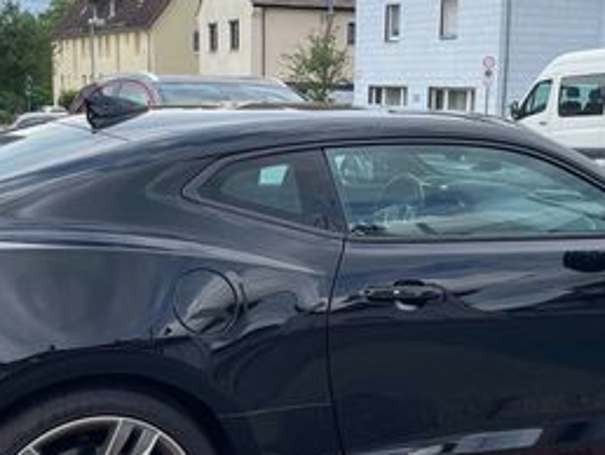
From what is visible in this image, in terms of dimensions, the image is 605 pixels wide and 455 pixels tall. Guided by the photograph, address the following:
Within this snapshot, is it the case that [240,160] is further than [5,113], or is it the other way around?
[5,113]

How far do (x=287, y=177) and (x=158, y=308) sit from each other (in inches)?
24.6

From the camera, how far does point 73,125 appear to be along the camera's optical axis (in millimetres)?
3750

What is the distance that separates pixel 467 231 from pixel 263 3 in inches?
1777

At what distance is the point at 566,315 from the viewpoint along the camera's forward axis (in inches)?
142

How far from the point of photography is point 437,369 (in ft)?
11.2

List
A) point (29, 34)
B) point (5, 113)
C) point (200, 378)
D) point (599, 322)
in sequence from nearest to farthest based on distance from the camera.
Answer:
point (200, 378), point (599, 322), point (5, 113), point (29, 34)

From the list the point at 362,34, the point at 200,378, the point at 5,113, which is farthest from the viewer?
the point at 5,113

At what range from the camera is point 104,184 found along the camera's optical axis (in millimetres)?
3203

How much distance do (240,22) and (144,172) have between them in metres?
47.4

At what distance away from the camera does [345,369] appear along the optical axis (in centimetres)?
328

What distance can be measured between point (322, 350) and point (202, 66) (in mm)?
53010

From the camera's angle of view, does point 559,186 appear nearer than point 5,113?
Yes

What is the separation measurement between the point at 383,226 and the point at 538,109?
16.5 metres

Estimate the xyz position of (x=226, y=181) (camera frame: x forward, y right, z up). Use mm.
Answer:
(3326, -223, 132)

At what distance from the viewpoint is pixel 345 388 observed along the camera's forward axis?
3.29m

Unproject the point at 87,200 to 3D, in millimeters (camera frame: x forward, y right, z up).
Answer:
(3169, -598, 74)

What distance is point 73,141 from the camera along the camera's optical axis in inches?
138

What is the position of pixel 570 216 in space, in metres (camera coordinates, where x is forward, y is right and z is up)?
(3.78, 0.90, 0.03)

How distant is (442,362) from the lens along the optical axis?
342 centimetres

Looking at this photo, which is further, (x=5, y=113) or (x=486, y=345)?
(x=5, y=113)

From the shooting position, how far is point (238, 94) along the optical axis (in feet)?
37.1

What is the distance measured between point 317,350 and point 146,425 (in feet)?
1.79
